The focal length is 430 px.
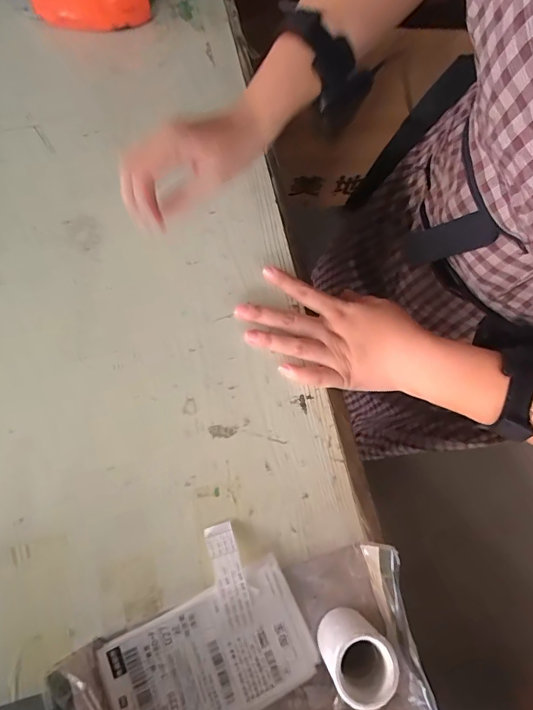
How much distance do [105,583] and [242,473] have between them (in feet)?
0.417

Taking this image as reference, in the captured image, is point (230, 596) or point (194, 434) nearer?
point (230, 596)

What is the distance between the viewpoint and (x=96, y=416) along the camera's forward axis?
366 millimetres

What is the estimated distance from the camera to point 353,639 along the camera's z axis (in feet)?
0.906

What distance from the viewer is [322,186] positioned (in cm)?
114.1

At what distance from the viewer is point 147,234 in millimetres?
415

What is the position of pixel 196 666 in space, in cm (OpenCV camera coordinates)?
(-4.9, 21.9, 31.6)

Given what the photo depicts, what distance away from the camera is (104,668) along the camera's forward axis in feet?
1.023

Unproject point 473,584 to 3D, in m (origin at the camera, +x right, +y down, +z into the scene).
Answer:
(0.669, 0.739, 1.416)

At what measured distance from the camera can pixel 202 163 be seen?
360mm

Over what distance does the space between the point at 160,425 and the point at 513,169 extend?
0.313m

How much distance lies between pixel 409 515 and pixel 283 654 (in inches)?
53.20

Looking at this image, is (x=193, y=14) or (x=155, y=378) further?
(x=193, y=14)

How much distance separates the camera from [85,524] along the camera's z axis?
13.51 inches

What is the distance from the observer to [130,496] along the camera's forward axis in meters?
0.352

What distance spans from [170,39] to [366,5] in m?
0.273

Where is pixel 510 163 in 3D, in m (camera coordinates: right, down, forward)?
(0.146, -0.115, 0.254)

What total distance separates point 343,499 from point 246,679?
0.465 ft

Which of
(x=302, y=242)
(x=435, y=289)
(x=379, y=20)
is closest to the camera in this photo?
(x=379, y=20)

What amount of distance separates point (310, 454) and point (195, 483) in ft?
0.320

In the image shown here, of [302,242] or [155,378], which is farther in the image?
[302,242]

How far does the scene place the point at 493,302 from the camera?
1.310ft

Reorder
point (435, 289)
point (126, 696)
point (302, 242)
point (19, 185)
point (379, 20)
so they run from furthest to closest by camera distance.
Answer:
point (302, 242), point (435, 289), point (19, 185), point (379, 20), point (126, 696)
